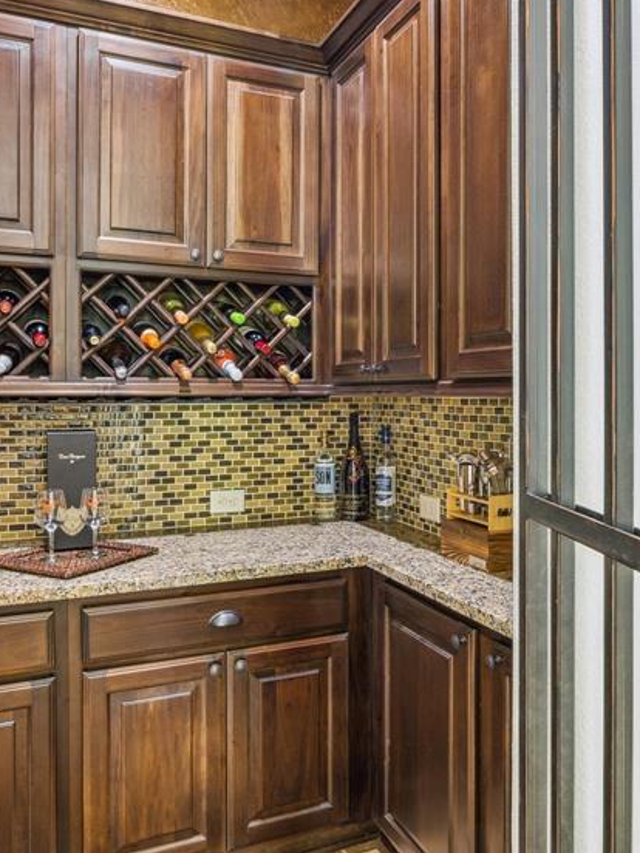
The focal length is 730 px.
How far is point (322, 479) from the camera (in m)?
2.828
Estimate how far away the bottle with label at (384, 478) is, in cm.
284.6
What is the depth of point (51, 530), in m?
2.266
